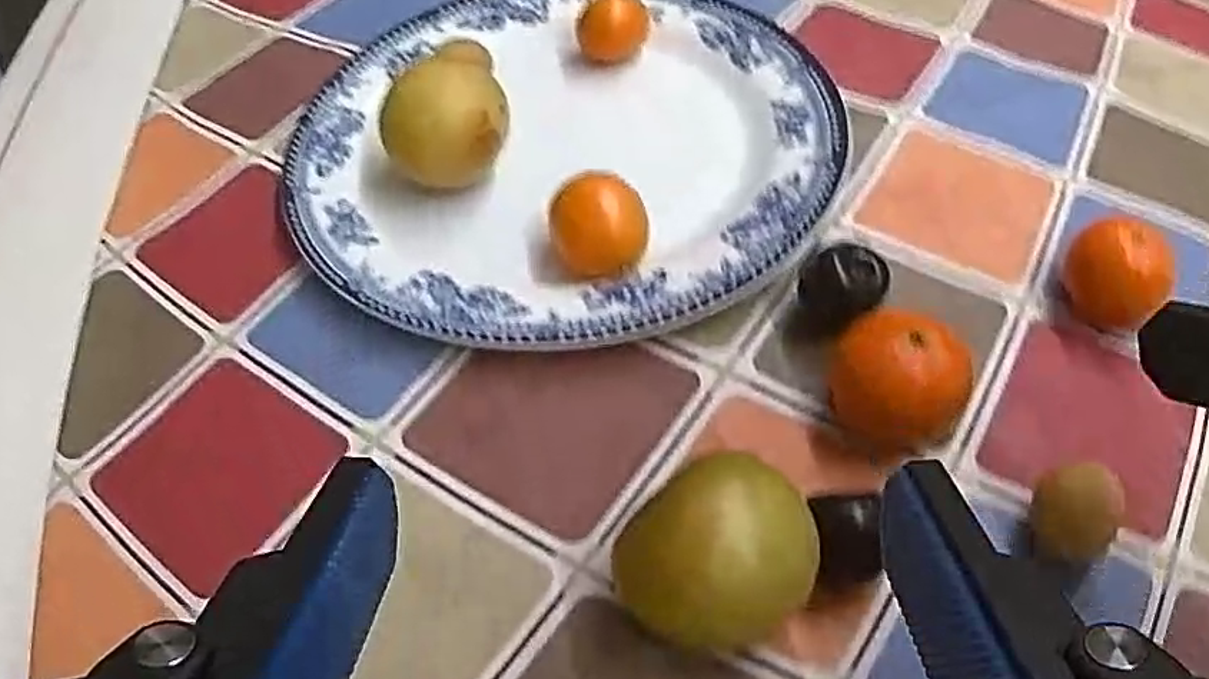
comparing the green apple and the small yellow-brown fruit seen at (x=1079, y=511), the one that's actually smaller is the small yellow-brown fruit.
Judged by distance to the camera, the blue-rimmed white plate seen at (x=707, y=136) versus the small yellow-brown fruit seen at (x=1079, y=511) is farther.
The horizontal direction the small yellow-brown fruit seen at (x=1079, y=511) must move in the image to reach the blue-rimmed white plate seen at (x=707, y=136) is left.
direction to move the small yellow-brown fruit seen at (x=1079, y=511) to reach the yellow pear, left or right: left
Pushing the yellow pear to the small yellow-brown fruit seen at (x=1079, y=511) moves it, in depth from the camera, closer
